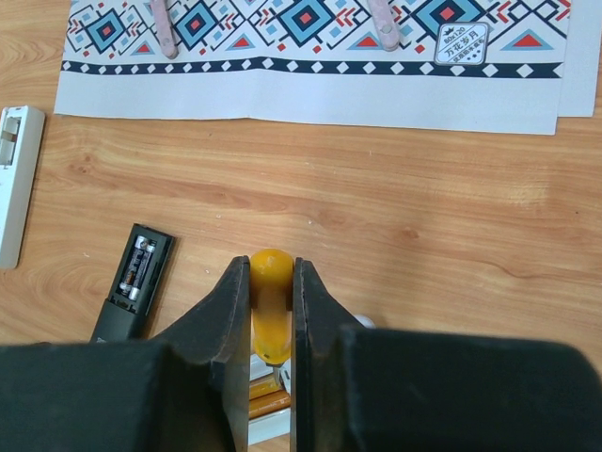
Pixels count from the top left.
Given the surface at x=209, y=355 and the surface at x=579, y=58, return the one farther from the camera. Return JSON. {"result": "surface at x=579, y=58"}
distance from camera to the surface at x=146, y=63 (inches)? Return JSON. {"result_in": 13.1}
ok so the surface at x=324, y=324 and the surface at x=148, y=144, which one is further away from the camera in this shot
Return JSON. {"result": "surface at x=148, y=144"}
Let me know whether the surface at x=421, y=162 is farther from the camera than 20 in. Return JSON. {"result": false}
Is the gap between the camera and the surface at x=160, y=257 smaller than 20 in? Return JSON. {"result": true}
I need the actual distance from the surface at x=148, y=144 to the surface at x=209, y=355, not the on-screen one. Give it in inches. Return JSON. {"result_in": 11.4}
